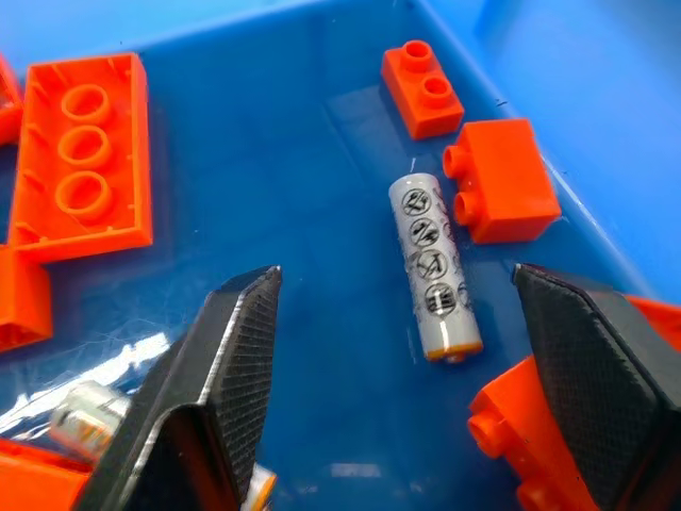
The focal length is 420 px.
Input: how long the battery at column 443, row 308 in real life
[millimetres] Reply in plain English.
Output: Measured end to end, the battery at column 443, row 308 is approximately 51 mm.
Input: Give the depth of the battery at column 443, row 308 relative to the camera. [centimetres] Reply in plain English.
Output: The battery at column 443, row 308 lies at roughly 10.2 cm from the camera.
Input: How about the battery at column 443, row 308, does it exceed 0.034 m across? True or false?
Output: false
